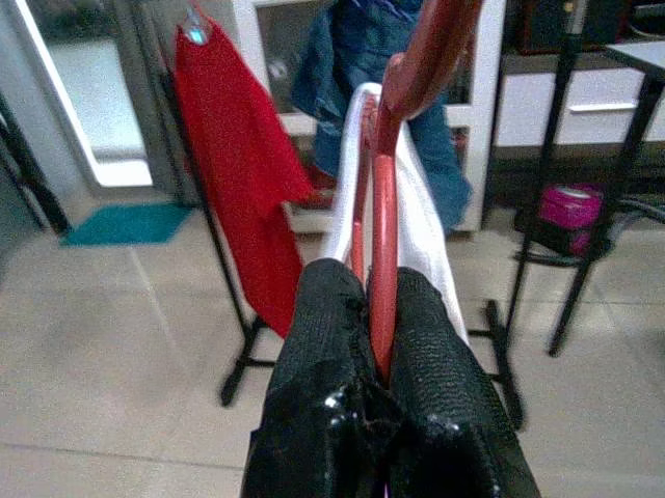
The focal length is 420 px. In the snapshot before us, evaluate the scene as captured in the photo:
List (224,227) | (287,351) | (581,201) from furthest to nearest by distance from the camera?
(581,201)
(224,227)
(287,351)

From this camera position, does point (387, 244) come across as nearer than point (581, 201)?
Yes

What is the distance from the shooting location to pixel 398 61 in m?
0.07

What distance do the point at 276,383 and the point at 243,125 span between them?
594 millimetres

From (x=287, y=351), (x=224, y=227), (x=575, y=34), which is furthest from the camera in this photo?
(x=224, y=227)

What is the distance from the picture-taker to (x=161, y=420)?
0.94m

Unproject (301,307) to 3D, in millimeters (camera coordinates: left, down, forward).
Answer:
(5, 11, 72)

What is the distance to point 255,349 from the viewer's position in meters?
1.08

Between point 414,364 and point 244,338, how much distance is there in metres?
1.02

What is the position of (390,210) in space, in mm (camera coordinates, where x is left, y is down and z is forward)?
(-11, -7, 80)

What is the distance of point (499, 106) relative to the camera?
1109 millimetres

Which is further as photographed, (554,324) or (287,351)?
(554,324)

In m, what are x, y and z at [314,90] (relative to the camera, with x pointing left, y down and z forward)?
(0.036, -0.291, 0.791)

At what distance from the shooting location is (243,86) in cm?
58.0

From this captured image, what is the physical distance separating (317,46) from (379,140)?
0.68 metres

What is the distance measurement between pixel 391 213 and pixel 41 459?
1.12 m

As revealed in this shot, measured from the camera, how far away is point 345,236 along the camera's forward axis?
0.466 ft

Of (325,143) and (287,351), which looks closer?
(287,351)

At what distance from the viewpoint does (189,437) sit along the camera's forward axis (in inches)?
35.46

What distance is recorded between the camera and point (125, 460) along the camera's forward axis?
87.2 cm

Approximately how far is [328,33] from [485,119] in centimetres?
67.5

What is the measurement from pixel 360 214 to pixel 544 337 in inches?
41.56

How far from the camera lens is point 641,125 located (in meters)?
0.67
